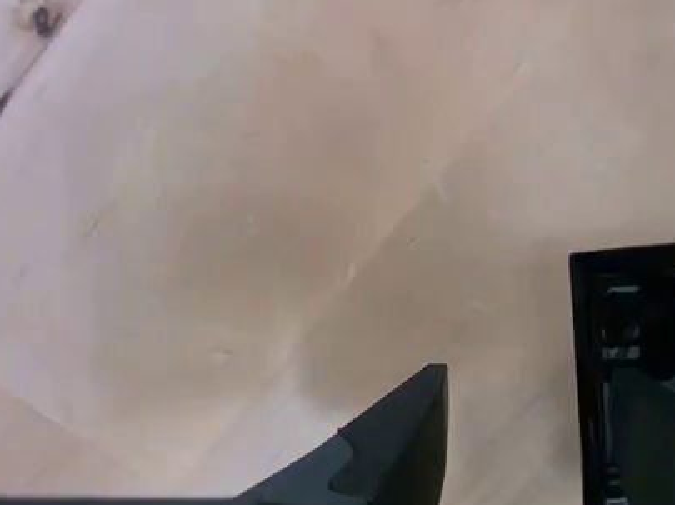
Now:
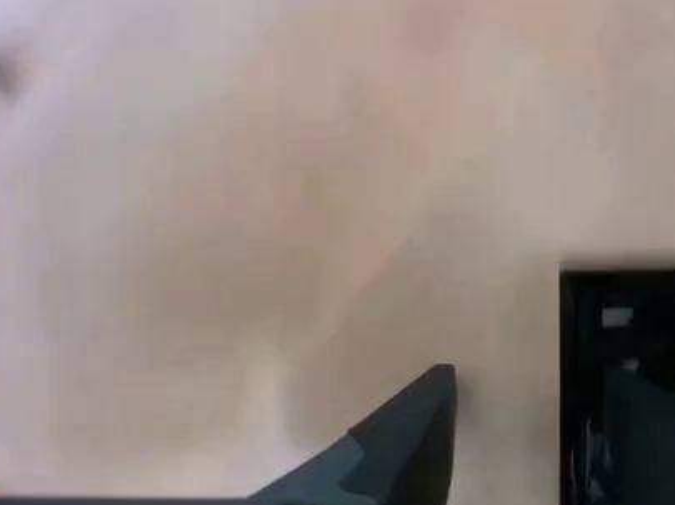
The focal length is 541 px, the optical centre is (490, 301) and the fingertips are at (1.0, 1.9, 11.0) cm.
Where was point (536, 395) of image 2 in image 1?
[548, 366]
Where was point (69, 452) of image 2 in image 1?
[110, 399]
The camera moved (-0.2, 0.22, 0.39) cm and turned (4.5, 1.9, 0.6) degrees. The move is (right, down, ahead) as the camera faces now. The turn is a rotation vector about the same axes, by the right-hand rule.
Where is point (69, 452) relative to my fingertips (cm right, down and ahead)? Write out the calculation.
Match in image 1: (110, 399)
Lens distortion: small
Corrected for the turn = (110, 399) rotated by (-4.5, -1.9, -0.6) degrees = (77, 451)
Shift in x = 77 - 69 = 8 px, too small to triangulate
Estimated depth: about 10.2 cm
Right of the camera: about -8.1 cm
Down from the camera: about 2.9 cm
Offset = (right, down, depth) - fingertips = (-8.1, 2.9, 10.2) - (1.0, 1.9, 11.0) = (-9.1, 1.0, -0.8) cm
Would the fingertips close on that exact spot? no
